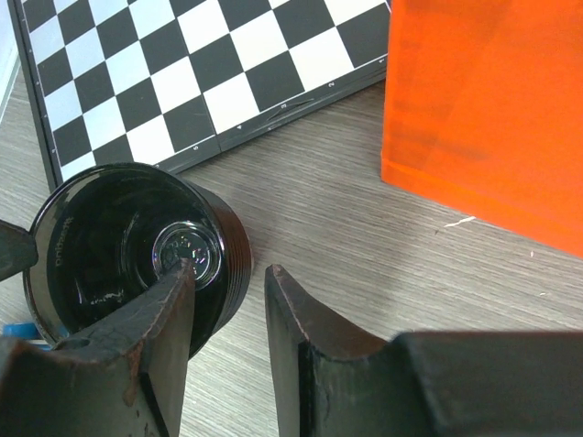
[request] How far must I translate sideways so my jaws align with the black cup? (Unit: centimetres) Use signs: + is right.
[reply] -5.4
[request] The chessboard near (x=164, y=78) within 55cm of the fingers' ends? Reply YES or NO.
[reply] YES
[request] How much reach is still needed along the approach axis to get level with the black cup? (Unit: centimetres)
[reply] 5.6
